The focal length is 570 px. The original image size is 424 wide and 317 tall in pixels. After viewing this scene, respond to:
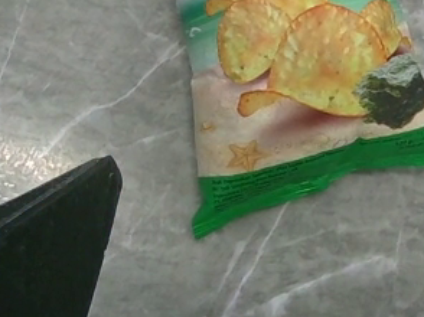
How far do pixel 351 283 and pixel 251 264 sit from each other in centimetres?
7.2

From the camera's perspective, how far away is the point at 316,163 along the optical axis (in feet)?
1.09

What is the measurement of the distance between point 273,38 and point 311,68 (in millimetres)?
27

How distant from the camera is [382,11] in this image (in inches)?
12.37

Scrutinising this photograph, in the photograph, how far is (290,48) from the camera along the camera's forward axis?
305 mm

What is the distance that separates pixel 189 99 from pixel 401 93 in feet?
0.44

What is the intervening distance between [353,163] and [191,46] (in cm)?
12.5

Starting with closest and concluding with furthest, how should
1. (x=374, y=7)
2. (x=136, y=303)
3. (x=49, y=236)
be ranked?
1. (x=49, y=236)
2. (x=374, y=7)
3. (x=136, y=303)

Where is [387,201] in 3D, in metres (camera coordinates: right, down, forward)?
(0.125, 0.031, 0.394)

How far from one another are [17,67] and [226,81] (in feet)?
0.41

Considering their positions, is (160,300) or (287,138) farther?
(160,300)

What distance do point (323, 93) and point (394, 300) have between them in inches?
6.60

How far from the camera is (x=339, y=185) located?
386mm

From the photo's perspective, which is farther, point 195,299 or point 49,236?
point 195,299

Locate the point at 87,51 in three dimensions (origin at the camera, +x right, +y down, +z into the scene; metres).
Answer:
(-0.076, -0.067, 0.357)

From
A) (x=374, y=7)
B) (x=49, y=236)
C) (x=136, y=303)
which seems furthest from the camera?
(x=136, y=303)

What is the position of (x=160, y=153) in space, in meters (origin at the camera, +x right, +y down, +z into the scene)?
(-0.031, -0.004, 0.361)

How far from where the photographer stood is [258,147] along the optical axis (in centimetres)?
31.5

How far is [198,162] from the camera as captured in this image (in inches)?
13.35

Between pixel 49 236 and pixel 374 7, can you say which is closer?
pixel 49 236

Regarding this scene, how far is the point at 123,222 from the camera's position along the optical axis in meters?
0.35

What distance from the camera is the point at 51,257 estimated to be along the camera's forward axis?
0.12m

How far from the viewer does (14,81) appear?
1.134ft
